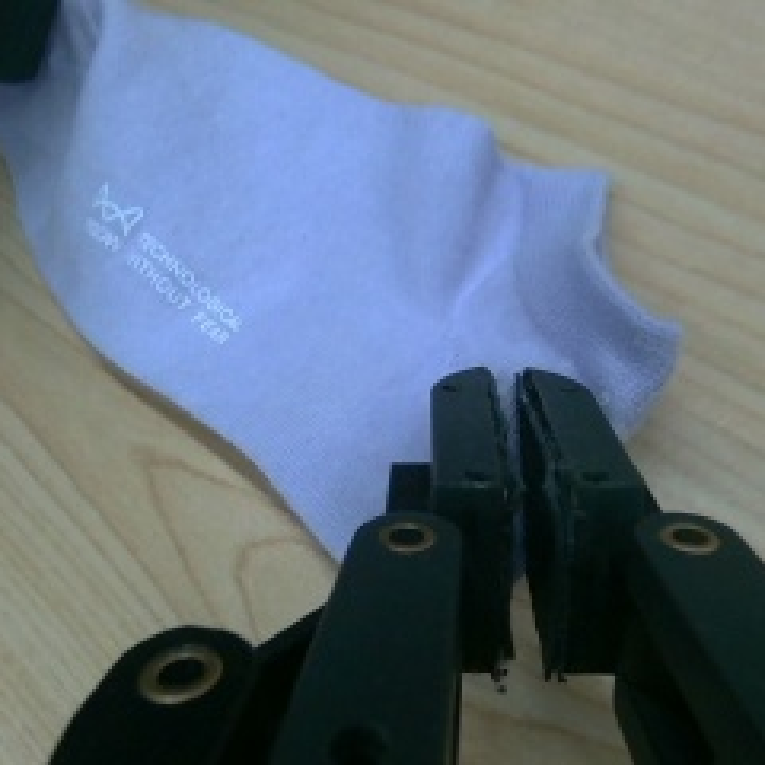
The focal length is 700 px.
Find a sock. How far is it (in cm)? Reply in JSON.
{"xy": [304, 250], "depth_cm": 13.5}
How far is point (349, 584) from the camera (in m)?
0.063
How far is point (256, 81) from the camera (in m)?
0.164
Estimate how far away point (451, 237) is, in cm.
12.4
